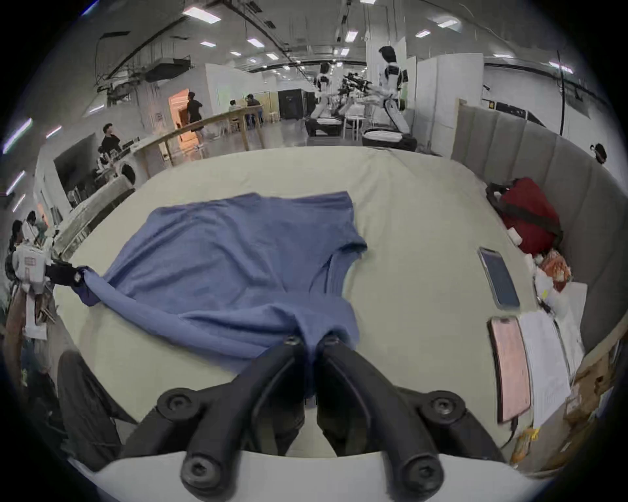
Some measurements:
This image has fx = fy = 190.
Question: how far away is the spot at pixel (293, 116) from the camera in this shot
Answer: 6029 millimeters

Question: The spot at pixel (213, 203) is how far from the camera?
Answer: 447 millimeters

Question: How far apart are the spot at pixel (293, 116) and the spot at pixel (376, 141) in real space, point to point?
Answer: 5911 millimeters

Question: Need depth of the spot at pixel (374, 198) from the camera.
Answer: 435 millimeters

Question: Which sits in front relative to the camera, the spot at pixel (295, 288) or the spot at pixel (376, 141)?
Answer: the spot at pixel (295, 288)

Question: Nearer to camera: the spot at pixel (305, 268), or the spot at pixel (409, 348)?
Answer: the spot at pixel (409, 348)

